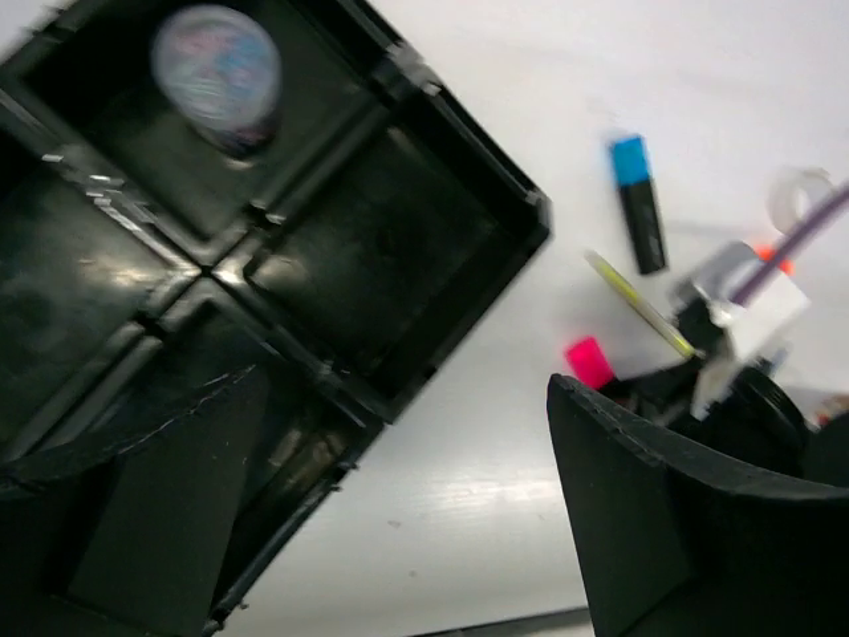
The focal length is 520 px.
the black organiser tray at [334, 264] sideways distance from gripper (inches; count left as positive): 2.1
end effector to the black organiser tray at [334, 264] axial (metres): 0.161
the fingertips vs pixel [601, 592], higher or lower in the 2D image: higher
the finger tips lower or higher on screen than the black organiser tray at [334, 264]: lower
